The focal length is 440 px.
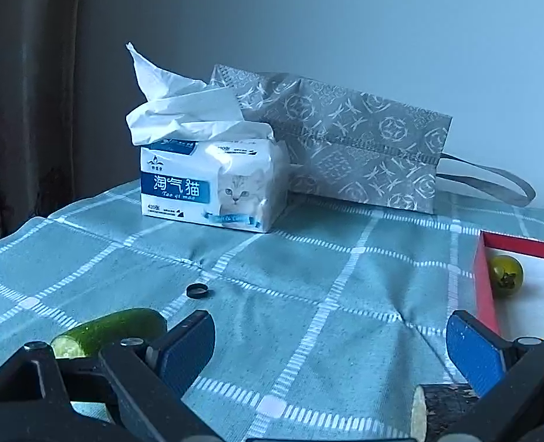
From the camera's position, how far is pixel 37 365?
86 millimetres

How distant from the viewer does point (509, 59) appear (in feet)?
2.145

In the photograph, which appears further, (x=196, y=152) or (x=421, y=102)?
(x=421, y=102)

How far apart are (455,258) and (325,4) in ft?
1.870

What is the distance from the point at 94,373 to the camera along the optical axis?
3.68 inches

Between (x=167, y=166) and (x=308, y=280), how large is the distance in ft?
0.572

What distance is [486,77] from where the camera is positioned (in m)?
0.679

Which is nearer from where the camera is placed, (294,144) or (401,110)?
(401,110)

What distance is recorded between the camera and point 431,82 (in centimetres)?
71.9

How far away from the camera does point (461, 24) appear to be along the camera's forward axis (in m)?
0.667

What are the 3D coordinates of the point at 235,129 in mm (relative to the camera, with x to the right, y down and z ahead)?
(-35, -86, 408)

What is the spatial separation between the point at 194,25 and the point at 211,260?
26.20 inches

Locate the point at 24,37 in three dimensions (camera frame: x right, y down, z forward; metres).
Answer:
(-0.500, -0.351, 0.711)

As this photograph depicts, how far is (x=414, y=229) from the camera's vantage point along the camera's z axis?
0.444 meters

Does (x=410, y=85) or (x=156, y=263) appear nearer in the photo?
(x=156, y=263)

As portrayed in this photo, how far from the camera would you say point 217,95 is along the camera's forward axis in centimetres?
39.1

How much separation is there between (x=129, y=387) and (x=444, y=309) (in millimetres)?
271
